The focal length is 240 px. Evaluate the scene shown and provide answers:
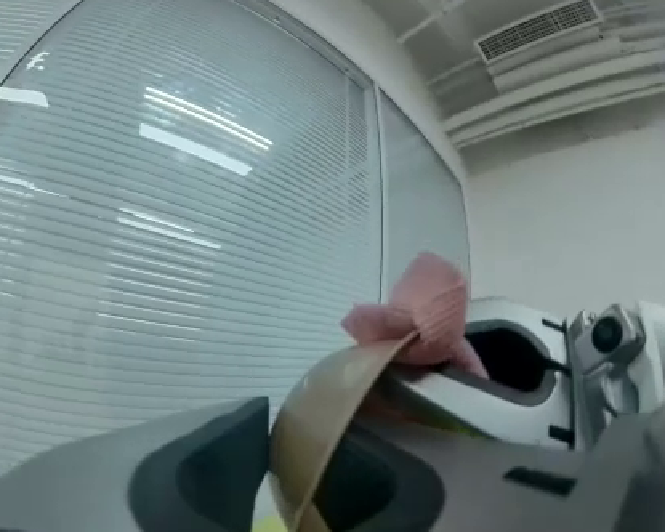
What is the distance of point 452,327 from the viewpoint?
0.288ft

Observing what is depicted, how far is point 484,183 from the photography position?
179.4 centimetres

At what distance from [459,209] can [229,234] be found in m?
1.618

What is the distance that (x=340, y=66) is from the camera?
92.4cm

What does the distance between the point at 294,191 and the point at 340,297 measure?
0.309 meters

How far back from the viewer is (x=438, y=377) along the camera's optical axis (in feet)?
0.335

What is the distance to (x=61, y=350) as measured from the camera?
0.684 ft

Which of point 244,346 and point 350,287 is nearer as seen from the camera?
point 244,346

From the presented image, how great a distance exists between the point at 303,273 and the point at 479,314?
0.477 m

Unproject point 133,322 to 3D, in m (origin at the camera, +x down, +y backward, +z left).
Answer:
(0.091, -0.302, 0.319)

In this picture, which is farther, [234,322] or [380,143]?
[380,143]

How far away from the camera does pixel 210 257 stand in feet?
1.380

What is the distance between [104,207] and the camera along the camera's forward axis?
0.287m

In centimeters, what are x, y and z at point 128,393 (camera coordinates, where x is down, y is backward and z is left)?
(21.0, -27.4, 32.4)

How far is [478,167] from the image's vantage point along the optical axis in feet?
6.125

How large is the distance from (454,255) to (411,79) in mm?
1221

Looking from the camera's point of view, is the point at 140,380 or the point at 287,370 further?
the point at 287,370
